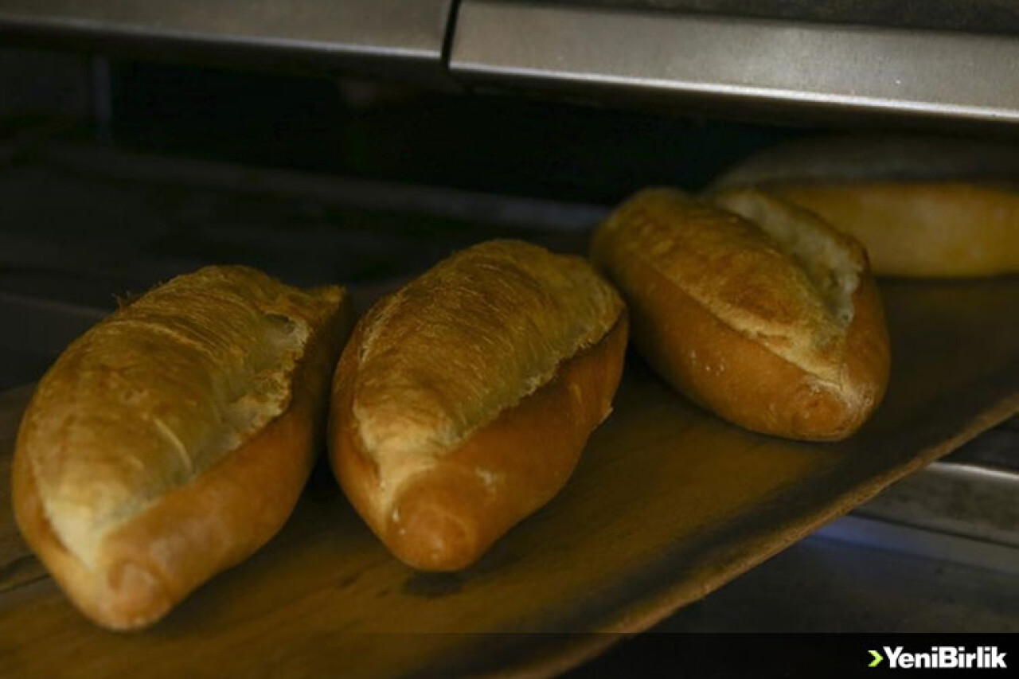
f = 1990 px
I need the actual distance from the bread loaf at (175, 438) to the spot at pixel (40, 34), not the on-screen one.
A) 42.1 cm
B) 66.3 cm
A)
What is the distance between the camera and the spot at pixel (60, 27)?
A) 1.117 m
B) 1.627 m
A)
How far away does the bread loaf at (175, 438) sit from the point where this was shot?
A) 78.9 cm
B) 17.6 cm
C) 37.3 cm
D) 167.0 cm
A)
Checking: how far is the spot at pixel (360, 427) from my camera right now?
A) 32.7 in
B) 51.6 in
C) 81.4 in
A)
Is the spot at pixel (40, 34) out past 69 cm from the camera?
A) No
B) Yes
B)
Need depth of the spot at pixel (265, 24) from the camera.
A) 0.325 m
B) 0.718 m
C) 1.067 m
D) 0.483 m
C)
